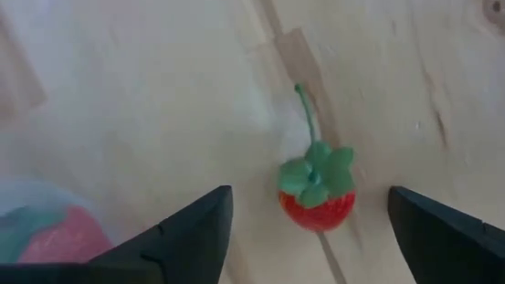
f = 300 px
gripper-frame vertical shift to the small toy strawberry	up 1.2 centimetres
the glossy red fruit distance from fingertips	1.1 centimetres
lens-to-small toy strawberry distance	9.7 centimetres
